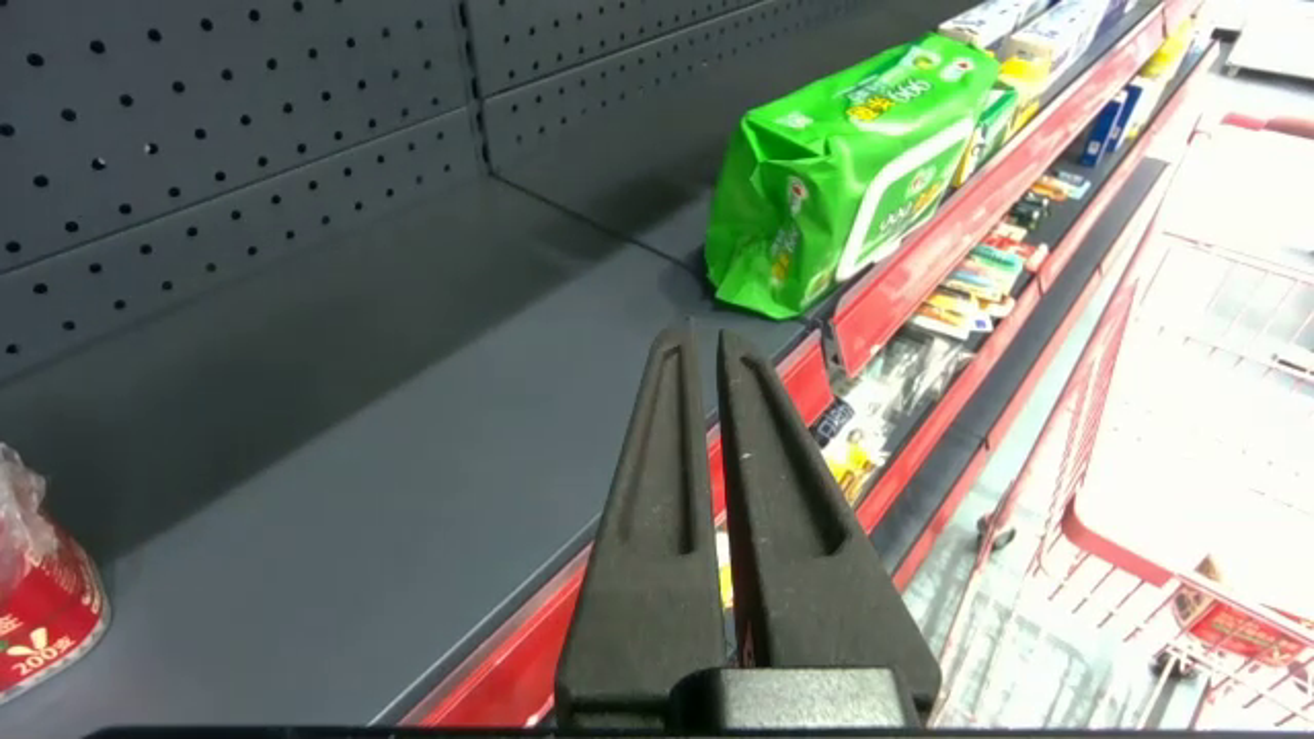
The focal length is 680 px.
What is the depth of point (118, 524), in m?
0.309
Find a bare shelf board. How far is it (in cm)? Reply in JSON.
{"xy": [391, 473], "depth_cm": 32.0}
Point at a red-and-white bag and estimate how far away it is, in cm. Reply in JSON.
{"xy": [42, 614], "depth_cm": 24.0}
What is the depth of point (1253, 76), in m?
3.105
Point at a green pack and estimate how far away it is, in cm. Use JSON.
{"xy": [853, 167], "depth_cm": 32.3}
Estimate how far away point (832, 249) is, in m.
0.354
